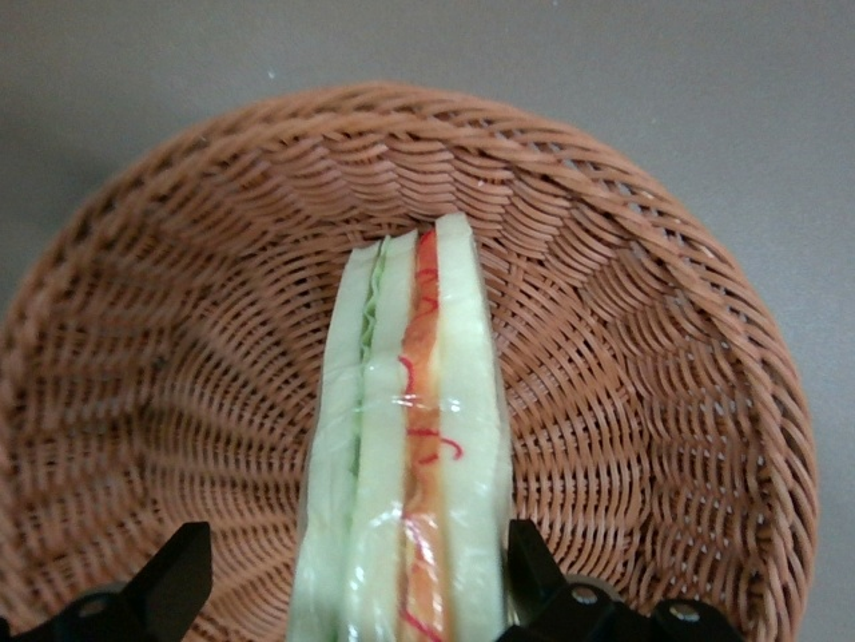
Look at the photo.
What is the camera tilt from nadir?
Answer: 7 degrees
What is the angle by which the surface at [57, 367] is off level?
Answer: 57 degrees
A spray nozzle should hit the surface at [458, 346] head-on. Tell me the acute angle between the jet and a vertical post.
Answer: 35 degrees
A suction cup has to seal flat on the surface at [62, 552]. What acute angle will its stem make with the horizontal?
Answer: 35 degrees
